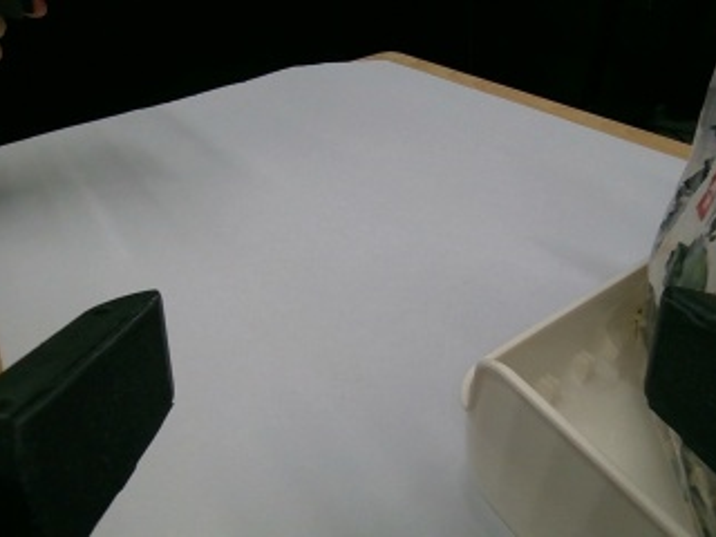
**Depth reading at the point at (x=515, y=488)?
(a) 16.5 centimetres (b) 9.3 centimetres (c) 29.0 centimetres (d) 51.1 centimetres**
a

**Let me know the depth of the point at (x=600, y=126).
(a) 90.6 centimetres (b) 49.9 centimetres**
b

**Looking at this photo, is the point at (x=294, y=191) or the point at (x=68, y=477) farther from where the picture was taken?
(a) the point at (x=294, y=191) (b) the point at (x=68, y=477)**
a

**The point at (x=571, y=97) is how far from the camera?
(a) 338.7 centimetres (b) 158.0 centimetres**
b

